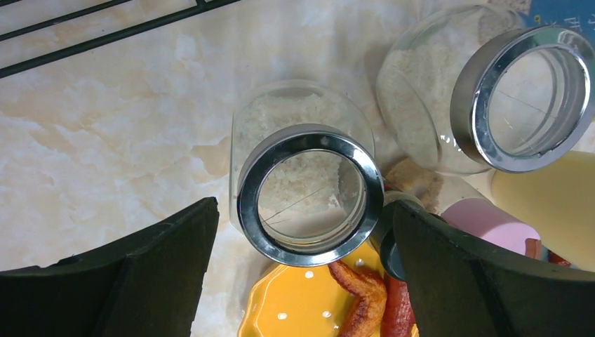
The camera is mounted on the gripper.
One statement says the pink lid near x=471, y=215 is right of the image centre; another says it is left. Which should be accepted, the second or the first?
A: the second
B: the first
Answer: B
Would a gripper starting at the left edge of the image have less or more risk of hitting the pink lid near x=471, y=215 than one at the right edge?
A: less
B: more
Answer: A
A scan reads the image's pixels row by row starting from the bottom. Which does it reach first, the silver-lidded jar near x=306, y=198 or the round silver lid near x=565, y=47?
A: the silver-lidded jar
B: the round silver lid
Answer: A
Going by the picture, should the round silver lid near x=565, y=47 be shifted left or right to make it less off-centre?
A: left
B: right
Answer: A
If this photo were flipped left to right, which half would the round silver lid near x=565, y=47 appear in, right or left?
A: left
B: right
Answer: A
